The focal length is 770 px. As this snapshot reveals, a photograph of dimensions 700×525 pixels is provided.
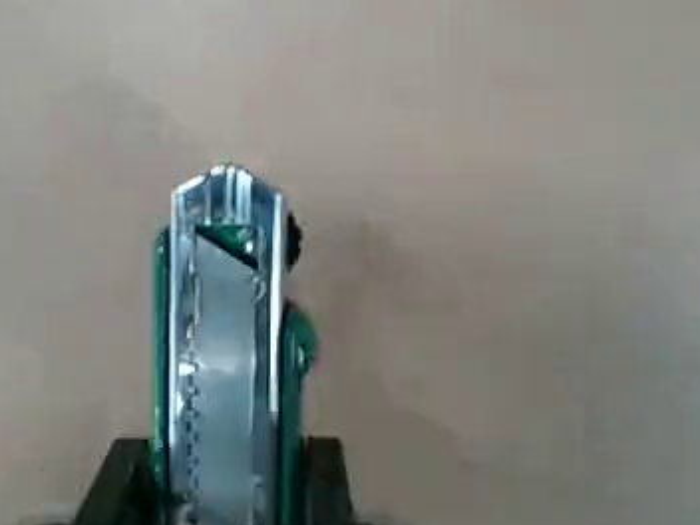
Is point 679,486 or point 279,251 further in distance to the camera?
point 679,486

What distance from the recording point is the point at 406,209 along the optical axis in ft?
0.704

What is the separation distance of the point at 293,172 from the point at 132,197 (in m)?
0.046

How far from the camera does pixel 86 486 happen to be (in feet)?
0.759

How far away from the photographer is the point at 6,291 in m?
0.218

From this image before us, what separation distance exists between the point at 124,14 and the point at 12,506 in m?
0.153

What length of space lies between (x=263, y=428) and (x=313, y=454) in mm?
12

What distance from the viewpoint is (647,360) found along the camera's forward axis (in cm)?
22.5

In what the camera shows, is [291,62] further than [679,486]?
No

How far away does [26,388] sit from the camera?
0.737 ft

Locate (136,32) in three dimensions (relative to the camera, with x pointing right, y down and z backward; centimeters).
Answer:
(-5.8, -6.3, -20.3)

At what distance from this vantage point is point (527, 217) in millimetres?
215

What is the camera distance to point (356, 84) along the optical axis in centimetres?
20.7

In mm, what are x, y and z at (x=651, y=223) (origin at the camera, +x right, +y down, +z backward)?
(80, -11, -216)

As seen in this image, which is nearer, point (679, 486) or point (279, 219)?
point (279, 219)

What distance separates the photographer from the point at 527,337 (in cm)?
22.3

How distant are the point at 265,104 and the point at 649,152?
0.103m

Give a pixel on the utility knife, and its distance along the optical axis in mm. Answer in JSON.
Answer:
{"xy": [225, 396], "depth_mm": 145}
